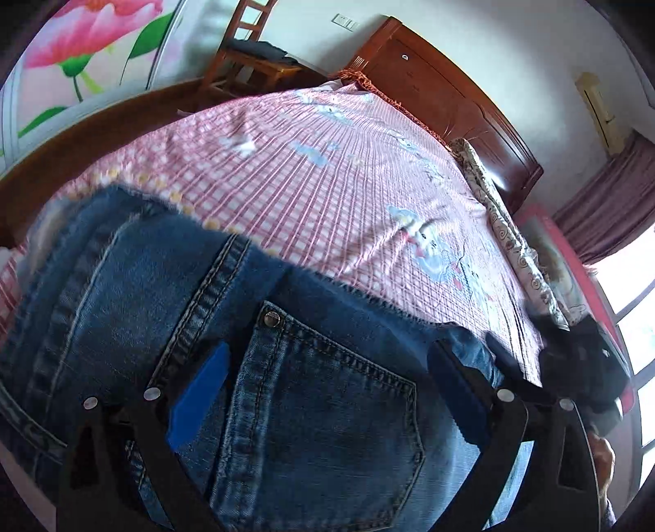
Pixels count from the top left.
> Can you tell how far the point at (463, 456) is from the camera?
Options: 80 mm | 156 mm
156 mm
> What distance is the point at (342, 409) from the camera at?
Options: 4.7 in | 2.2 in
4.7 in
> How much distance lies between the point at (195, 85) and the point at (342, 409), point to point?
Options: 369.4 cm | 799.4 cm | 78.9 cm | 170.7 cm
170.7 cm
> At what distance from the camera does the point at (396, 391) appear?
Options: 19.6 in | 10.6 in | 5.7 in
5.7 in
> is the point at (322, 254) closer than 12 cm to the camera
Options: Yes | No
No
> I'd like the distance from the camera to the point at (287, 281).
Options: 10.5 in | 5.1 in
5.1 in
